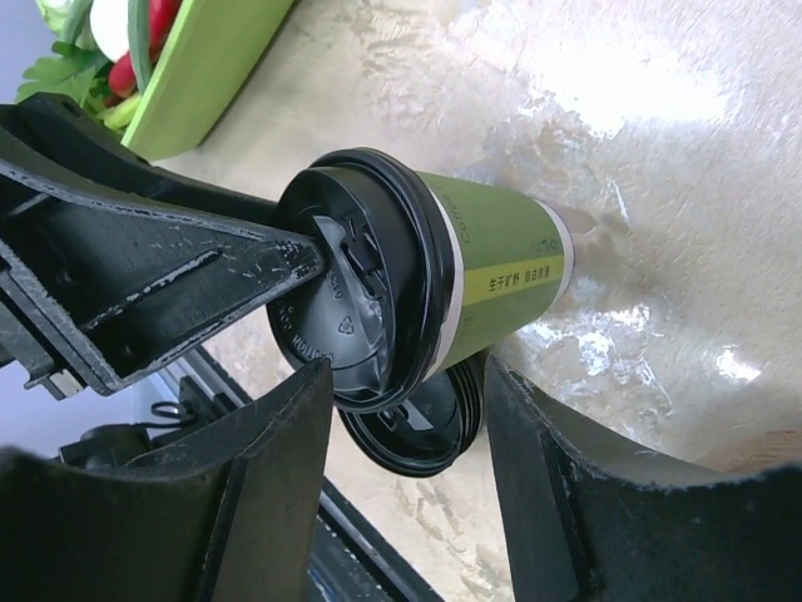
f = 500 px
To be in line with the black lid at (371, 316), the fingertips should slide 0.4 inches to the left.
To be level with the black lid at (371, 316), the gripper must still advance 0.6 inches.
